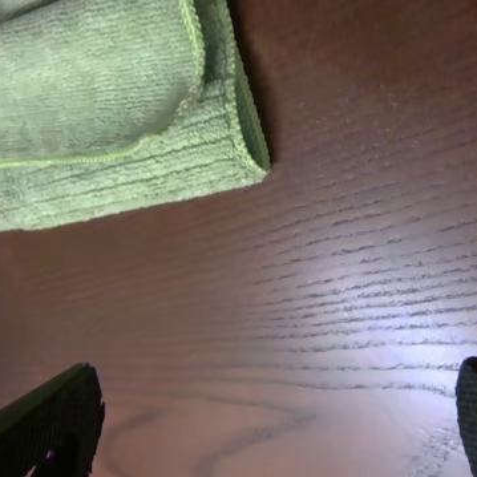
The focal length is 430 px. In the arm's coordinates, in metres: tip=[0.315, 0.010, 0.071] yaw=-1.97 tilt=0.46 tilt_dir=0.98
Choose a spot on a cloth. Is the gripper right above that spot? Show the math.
Cloth: pixel (63, 114)
Going straight down, the gripper lands at: (366, 261)
Gap right in the picture ~ -0.140 m
Gap up in the picture ~ 0.052 m
Picture right, in the arm's axes = (cos(yaw), sin(yaw)) = (cos(-1.97), sin(-1.97)) = (-0.389, -0.921)
Picture up, in the arm's axes = (-sin(yaw), cos(yaw)) = (0.921, -0.389)
Move = gap right * picture right + gap up * picture up = -0.140 * (-0.389, -0.921) + 0.052 * (0.921, -0.389) = (0.102, 0.109) m
Goal = tip + move = (0.315, 0.010) + (0.102, 0.109) = (0.417, 0.119) m
Length of the move = sqrt(0.102**2 + 0.109**2) = 0.149 m
Lined up (within 0.02 m)? 0.149 >= 0.02, so no
